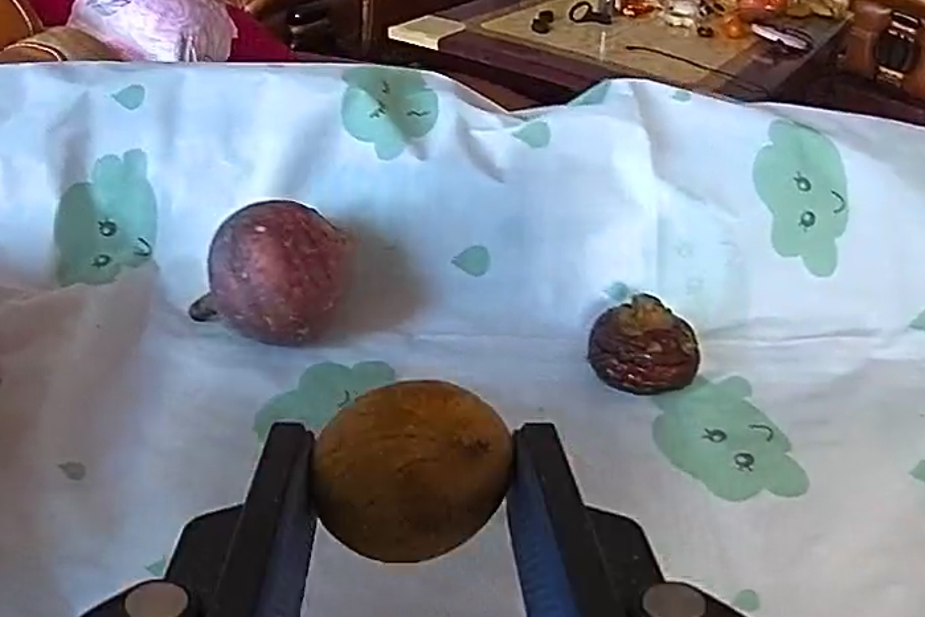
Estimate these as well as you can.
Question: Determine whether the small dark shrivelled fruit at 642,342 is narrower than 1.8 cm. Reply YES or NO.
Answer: NO.

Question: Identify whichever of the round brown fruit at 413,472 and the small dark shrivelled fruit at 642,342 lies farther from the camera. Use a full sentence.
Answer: Looking at the round brown fruit at 413,472 and the small dark shrivelled fruit at 642,342, the one further back is the small dark shrivelled fruit.

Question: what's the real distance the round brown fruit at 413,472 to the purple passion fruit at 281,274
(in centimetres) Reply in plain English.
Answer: Straight-line distance, the round brown fruit at 413,472 to the purple passion fruit at 281,274: 16 cm.

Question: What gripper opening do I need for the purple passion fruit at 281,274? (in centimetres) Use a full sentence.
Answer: The span of the purple passion fruit at 281,274 from edge to edge is 5 cm.

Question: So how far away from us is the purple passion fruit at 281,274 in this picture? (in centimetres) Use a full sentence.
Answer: In camera coordinates, the purple passion fruit at 281,274 has a depth of 26 cm.

